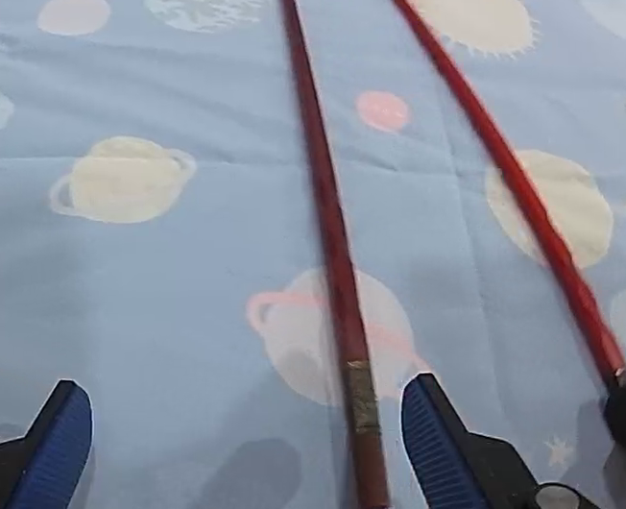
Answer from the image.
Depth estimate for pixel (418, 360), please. Its depth is about 16.4 centimeters.
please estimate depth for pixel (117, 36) It's about 20.5 centimeters away.
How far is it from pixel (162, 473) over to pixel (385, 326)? Looks like 7.3 centimeters.
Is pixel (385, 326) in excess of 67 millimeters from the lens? yep
